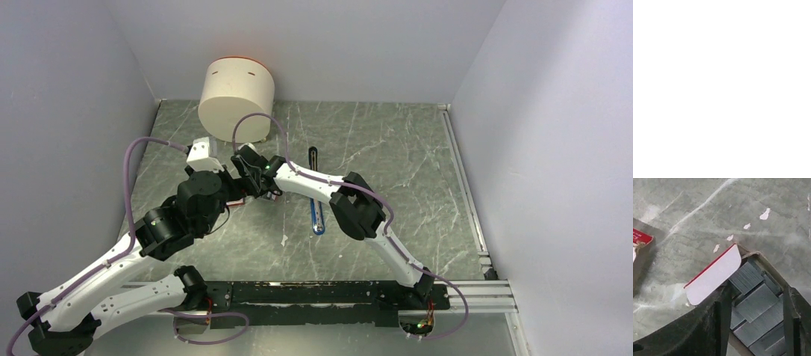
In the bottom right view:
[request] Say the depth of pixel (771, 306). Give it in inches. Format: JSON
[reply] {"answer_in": 6}
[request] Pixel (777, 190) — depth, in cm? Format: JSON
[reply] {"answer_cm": 14}
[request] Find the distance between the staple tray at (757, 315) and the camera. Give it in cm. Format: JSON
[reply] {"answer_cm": 16}
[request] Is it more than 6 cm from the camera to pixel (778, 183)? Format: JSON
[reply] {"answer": true}
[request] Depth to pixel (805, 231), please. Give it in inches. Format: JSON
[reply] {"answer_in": 6}
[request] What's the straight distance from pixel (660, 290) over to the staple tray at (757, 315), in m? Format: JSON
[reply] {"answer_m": 0.05}
